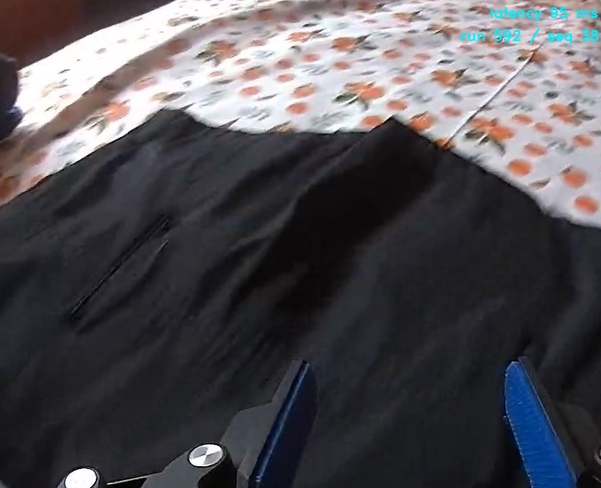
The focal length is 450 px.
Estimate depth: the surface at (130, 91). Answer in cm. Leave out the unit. 47.6
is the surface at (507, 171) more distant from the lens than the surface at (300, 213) yes
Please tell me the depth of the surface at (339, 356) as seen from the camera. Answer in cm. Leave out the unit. 20.4
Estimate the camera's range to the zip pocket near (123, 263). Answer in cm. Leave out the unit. 25.1
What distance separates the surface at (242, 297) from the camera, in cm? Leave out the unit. 22.2
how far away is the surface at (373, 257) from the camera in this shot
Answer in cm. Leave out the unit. 24.6
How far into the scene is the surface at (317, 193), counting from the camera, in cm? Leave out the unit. 26.3
